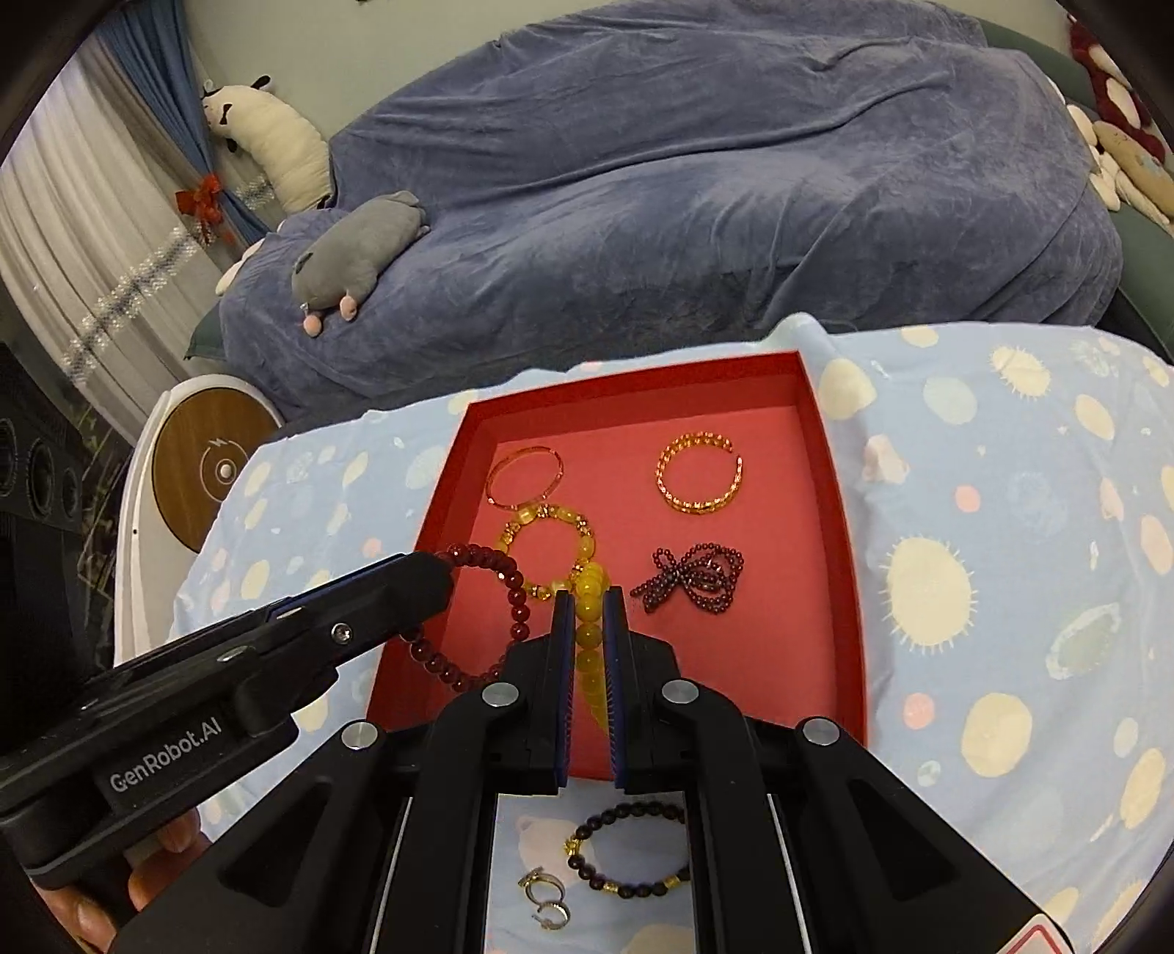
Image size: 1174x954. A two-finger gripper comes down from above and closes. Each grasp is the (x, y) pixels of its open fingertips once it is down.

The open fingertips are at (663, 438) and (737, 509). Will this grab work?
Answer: No

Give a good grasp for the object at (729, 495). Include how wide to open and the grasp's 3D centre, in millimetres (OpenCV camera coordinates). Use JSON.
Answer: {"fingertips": [[639, 484], [756, 459]], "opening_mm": 78, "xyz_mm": [69, -14, 285]}

